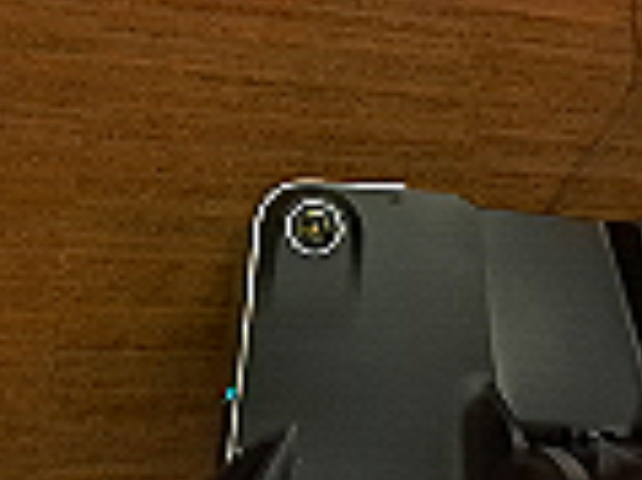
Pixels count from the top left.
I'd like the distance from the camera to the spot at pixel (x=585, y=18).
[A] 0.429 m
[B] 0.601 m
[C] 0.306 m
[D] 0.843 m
[D] 0.843 m
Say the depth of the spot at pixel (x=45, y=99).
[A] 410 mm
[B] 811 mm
[B] 811 mm
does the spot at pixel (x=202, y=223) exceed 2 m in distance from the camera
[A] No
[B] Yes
[A] No
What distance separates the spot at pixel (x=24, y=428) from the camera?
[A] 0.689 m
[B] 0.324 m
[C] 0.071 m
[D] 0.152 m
[A] 0.689 m
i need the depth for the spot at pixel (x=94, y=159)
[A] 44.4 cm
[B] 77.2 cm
[B] 77.2 cm
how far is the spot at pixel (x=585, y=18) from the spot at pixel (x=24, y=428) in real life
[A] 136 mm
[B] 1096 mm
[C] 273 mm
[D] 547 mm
[B] 1096 mm
